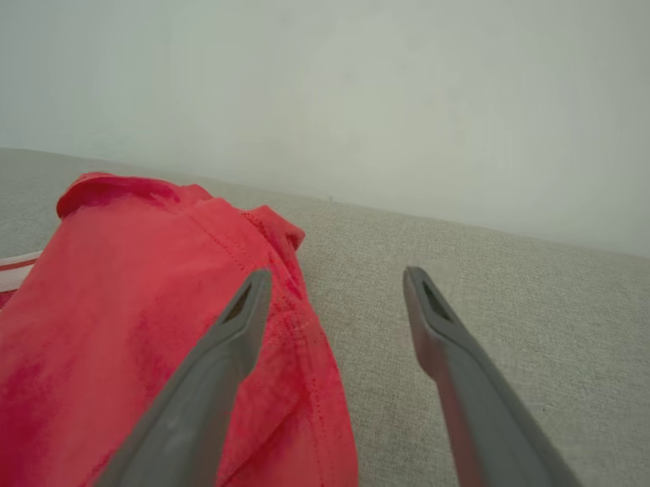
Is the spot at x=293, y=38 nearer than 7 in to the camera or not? nope
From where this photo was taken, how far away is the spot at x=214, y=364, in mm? 76 mm
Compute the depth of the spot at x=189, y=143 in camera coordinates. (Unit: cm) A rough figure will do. 57 cm
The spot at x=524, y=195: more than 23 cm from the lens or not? yep
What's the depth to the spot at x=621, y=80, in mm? 335 mm
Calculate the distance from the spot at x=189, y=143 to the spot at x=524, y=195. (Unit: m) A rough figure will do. 0.52 m
